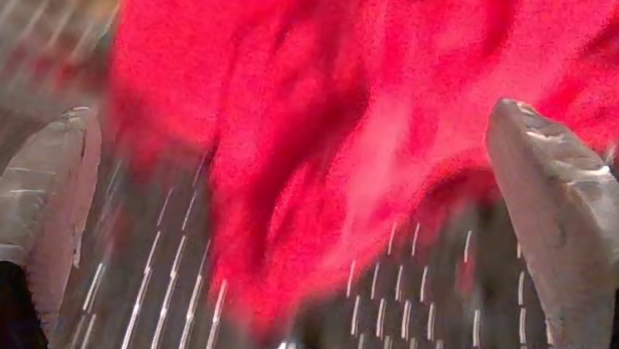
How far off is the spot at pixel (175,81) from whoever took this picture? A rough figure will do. about 23cm
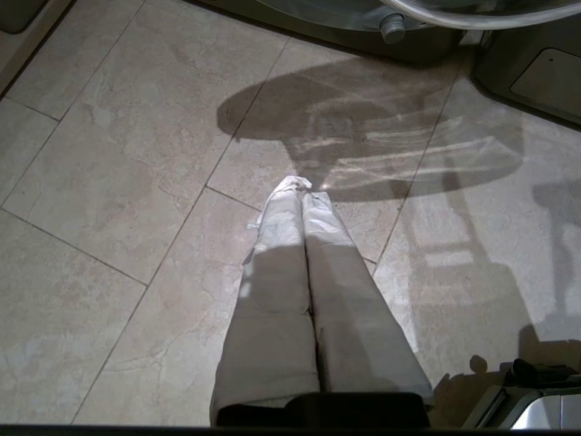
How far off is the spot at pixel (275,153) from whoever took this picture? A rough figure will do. about 74cm
